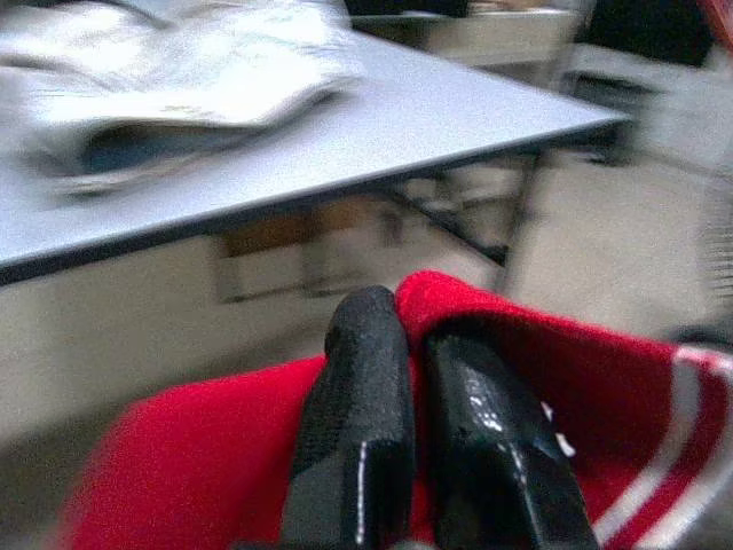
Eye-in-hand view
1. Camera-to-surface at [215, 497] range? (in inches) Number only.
3.5
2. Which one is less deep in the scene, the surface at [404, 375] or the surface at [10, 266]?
surface at [404, 375]
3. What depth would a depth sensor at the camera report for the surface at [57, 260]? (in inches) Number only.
11.1
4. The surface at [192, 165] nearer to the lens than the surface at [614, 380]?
nope
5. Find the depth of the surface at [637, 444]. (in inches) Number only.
2.7
